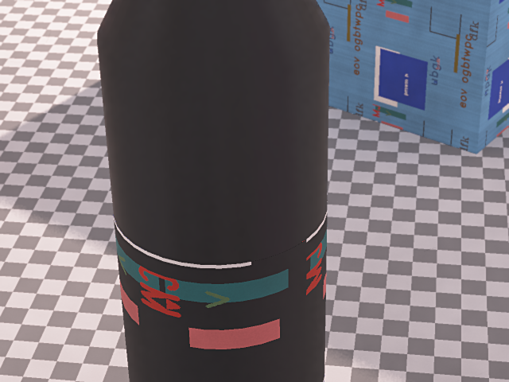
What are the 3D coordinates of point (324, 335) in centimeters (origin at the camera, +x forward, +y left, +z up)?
(52.2, -3.0, -6.2)

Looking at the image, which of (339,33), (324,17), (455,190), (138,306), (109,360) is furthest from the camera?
(339,33)

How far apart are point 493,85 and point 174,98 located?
1.433 ft

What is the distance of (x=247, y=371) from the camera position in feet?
1.606

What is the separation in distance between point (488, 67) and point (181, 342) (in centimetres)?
39.3

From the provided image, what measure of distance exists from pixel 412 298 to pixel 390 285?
1.8 cm

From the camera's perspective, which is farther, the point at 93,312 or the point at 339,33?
the point at 339,33

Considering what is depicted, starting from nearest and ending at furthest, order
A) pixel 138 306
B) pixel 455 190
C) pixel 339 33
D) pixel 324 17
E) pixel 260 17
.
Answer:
pixel 260 17 < pixel 324 17 < pixel 138 306 < pixel 455 190 < pixel 339 33

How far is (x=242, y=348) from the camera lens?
483 mm

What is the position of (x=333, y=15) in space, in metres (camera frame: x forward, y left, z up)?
(0.854, -0.056, 0.124)

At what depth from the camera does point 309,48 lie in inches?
17.11

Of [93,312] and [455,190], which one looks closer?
[93,312]

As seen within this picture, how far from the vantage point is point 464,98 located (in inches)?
32.11

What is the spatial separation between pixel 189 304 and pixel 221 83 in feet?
0.322

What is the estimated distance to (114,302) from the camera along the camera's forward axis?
2.286 ft

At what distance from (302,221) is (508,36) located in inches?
15.47

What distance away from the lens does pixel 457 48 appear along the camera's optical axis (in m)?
0.801

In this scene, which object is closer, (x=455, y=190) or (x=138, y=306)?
(x=138, y=306)

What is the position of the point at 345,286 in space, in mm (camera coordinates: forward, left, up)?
(706, -53, -56)

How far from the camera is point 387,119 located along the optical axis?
865 mm

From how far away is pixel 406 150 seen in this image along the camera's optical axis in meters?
0.838

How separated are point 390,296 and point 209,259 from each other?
0.849 ft

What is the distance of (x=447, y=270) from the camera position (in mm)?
718
